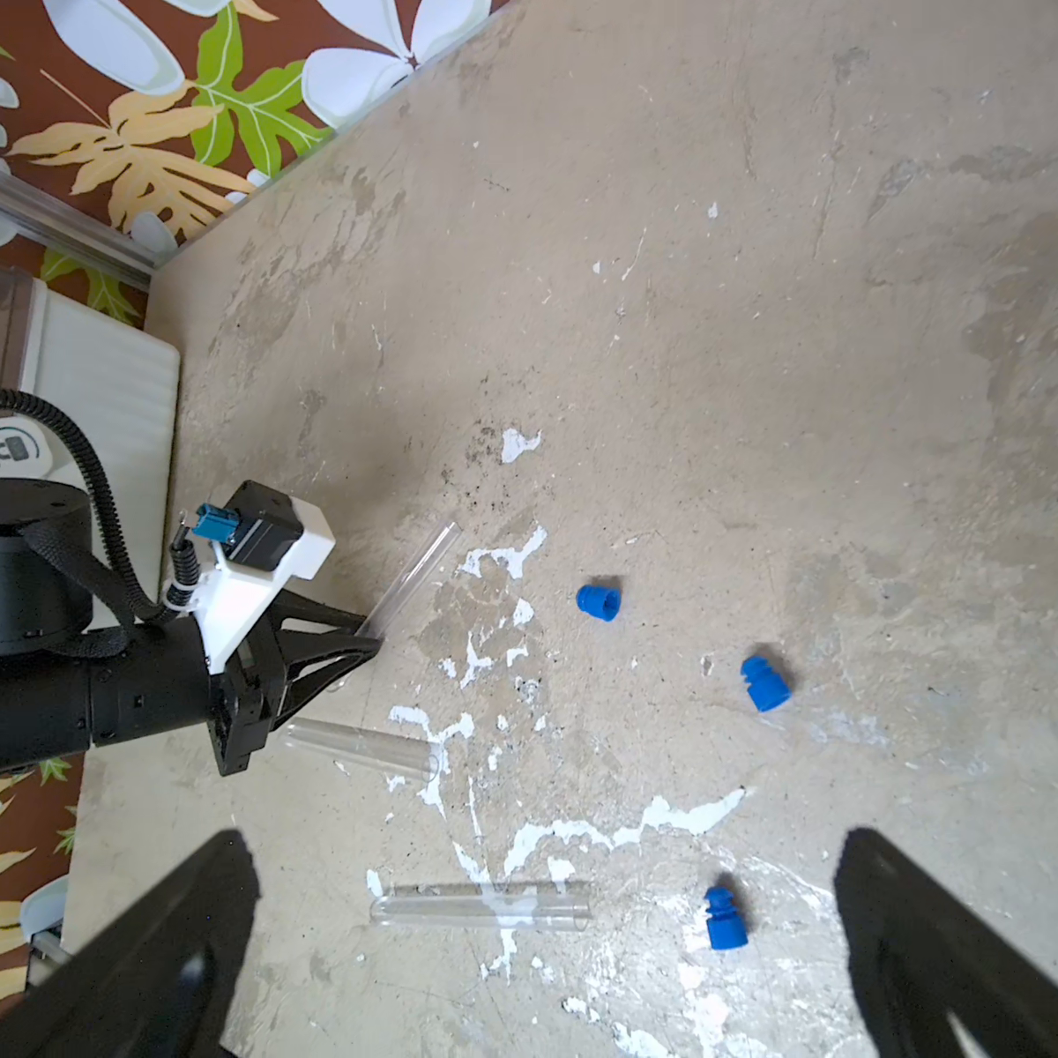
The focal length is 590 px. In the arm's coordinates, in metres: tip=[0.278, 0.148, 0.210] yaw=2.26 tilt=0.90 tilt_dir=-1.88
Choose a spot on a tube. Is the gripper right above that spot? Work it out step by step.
Tube: at (395, 755)
Spot straight below the gripper: (806, 760)
Gap right in the image ≈ -0.247 m
Gap up in the image ≈ -0.013 m
Image right, in the arm's axes = (cos(yaw), sin(yaw)) = (cos(2.26), sin(2.26)) = (-0.636, 0.772)
Image up, in the arm's axes = (-sin(yaw), cos(yaw)) = (-0.772, -0.636)
Move = gap right * image right + gap up * image up = -0.247 * (-0.636, 0.772) + (-0.013) * (-0.772, -0.636) = (0.167, -0.182) m
New position = tip + move = (0.278, 0.148) + (0.167, -0.182) = (0.445, -0.034) m
Length of the move = sqrt(0.167^2 + (-0.182)^2) = 0.247 m
Lined up (within 0.02 m)? 0.247 >= 0.02, so no
